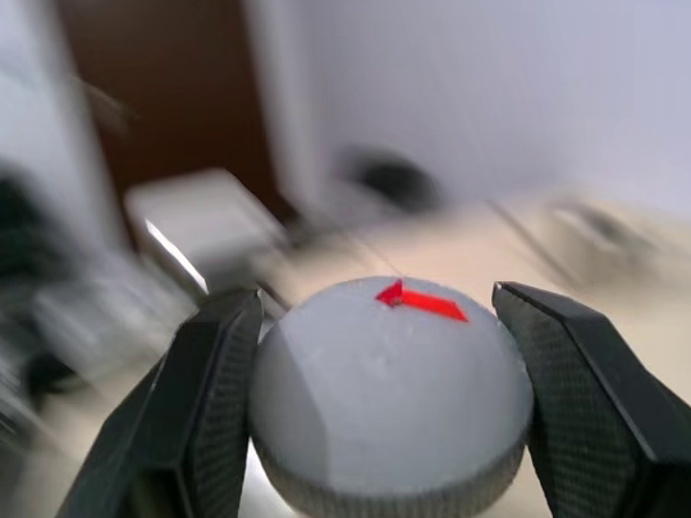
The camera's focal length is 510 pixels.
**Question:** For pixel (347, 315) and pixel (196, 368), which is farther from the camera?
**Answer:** pixel (347, 315)

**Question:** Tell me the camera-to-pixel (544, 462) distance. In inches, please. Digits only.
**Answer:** 3.1

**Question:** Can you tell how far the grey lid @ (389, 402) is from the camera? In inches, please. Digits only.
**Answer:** 2.9

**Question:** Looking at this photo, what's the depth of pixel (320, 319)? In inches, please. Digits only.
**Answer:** 3.5

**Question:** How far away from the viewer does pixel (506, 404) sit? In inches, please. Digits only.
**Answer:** 3.0

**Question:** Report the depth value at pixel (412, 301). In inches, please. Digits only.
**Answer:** 3.5

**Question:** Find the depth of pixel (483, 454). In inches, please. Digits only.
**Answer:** 2.8

